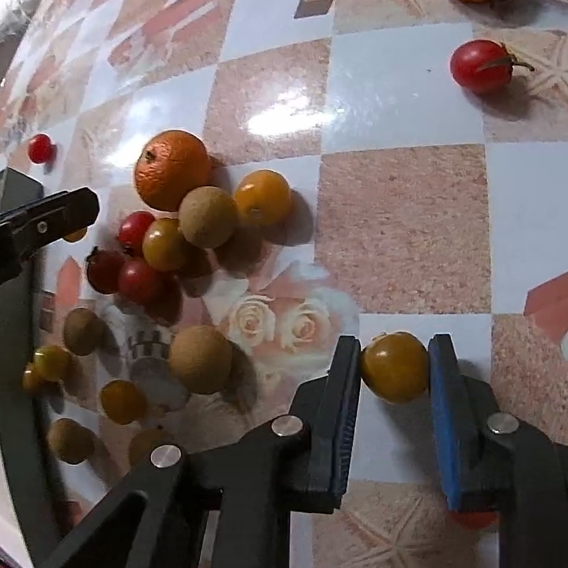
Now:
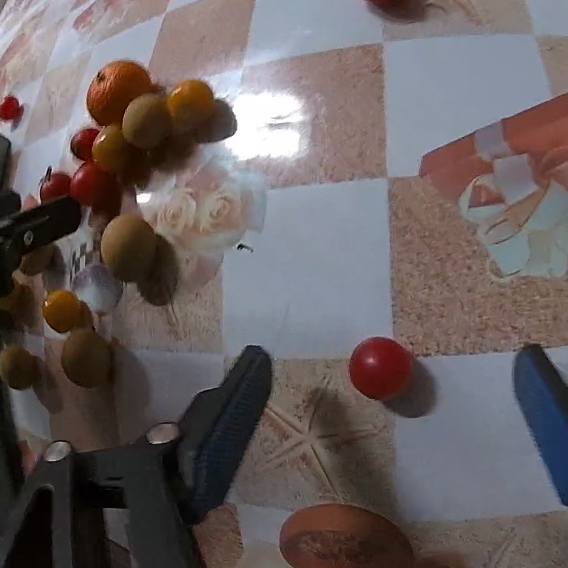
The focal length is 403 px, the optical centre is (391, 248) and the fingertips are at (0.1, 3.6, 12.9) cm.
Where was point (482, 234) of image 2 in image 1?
out of view
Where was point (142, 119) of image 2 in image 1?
[203, 221]
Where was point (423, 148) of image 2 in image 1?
[528, 283]
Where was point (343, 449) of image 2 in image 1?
[429, 556]
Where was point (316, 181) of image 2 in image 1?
[415, 310]
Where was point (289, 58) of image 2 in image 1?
[377, 150]
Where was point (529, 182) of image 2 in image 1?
out of view
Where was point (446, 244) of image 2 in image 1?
[545, 384]
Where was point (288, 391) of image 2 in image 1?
[379, 508]
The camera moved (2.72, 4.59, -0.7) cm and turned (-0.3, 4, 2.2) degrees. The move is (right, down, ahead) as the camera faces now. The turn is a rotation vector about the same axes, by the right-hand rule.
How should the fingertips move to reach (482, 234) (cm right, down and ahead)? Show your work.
In image 1: out of view, so can't triangulate
Depth ≈ 13.6 cm
Right of the camera = (x - centre x) · depth / focal length = (482 - 391) · 13.6 / 403 = 3.1 cm
Down from the camera = (y - centre y) · depth / focal length = (234 - 248) · 13.6 / 403 = -0.5 cm
Offset = (right, down, depth) - fingertips = (3.1, -0.5, 13.6) - (0.1, 3.6, 12.9) = (3.0, -4.1, 0.7) cm
Would the fingertips close on that exact spot? no
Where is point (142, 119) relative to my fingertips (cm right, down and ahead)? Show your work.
In image 1: (203, 221)
Lens distortion: too large to triangulate
Depth ≈ 14.3 cm
Right of the camera ≈ -10.8 cm
Down from the camera ≈ -5.5 cm
Offset = (right, down, depth) - fingertips = (-10.8, -5.5, 14.3) - (0.1, 3.6, 12.9) = (-10.9, -9.1, 1.4) cm
Would the fingertips close on that exact spot? no
